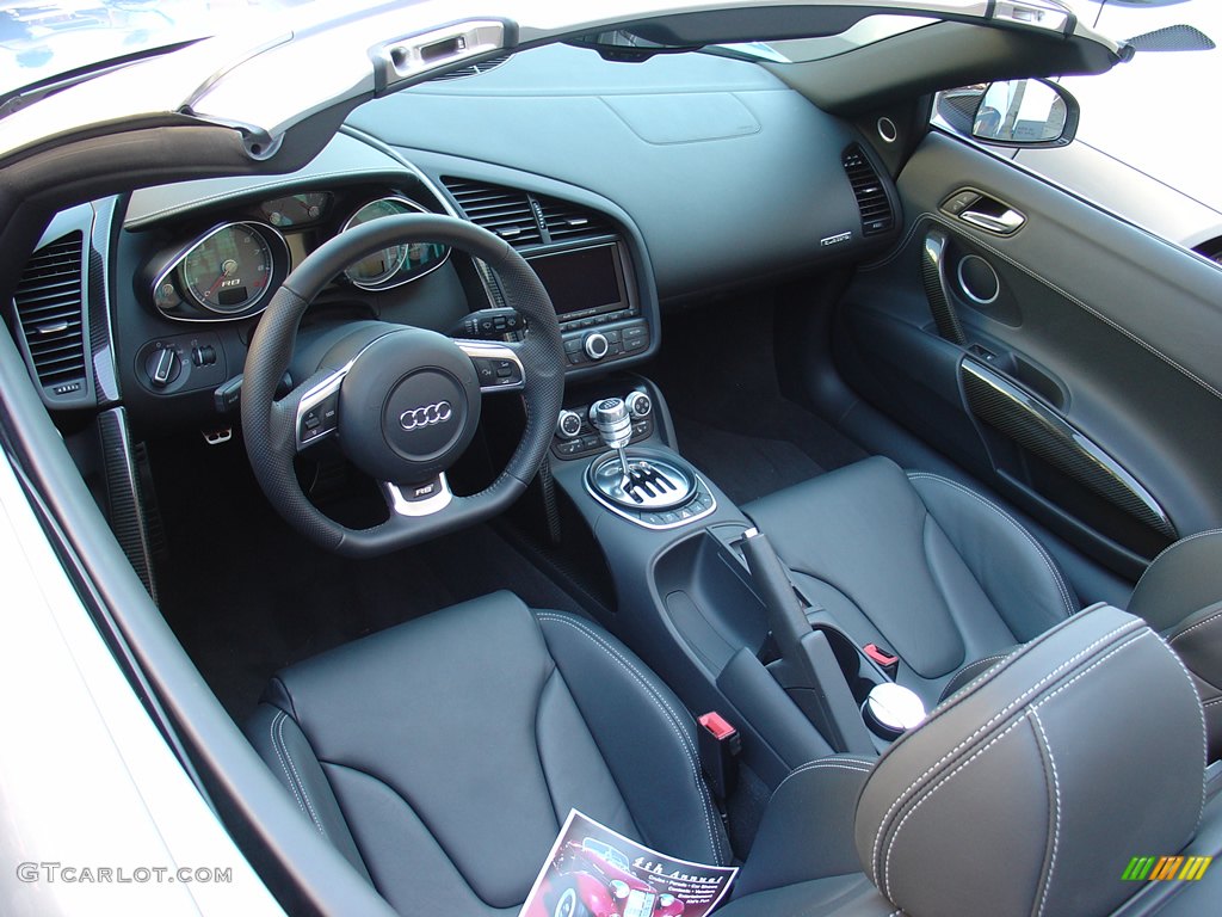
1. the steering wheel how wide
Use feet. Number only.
1.2
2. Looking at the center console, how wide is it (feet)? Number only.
0.7
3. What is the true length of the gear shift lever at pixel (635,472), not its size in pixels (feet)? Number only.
0.5
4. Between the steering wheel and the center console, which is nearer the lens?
steering wheel
